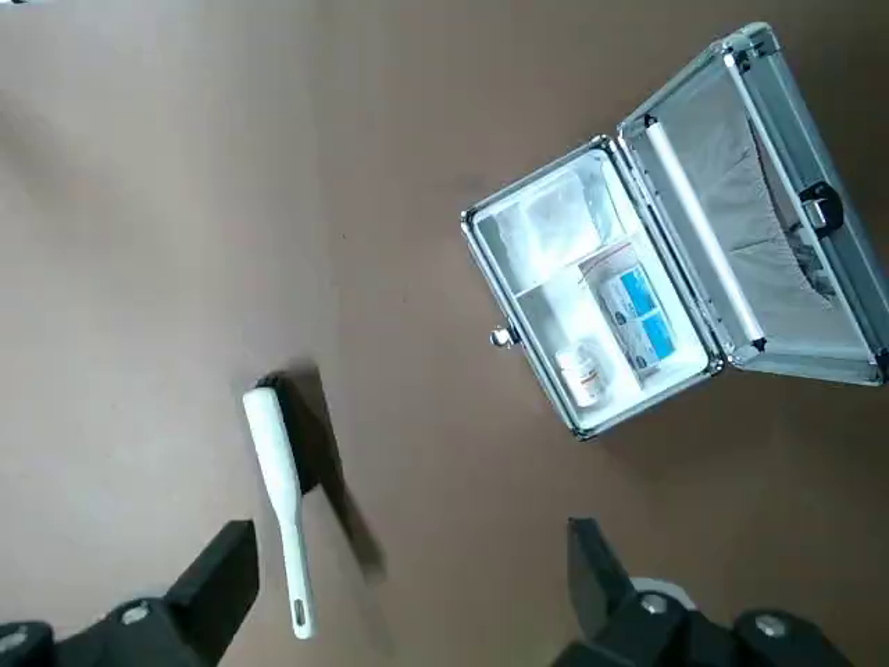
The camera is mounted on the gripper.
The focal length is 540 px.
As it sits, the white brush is 81 mm tall.
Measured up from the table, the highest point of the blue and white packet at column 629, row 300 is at 87 mm.
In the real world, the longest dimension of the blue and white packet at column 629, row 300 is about 97 mm.
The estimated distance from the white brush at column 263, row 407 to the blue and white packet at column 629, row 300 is 409 mm.
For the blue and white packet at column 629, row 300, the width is 48 mm.
